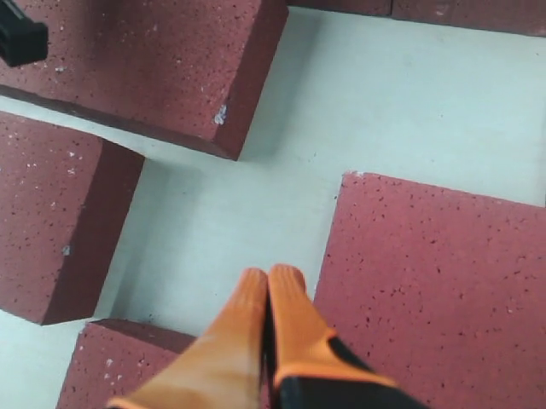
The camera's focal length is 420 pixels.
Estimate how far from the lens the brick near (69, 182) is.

Roughly 269 millimeters.

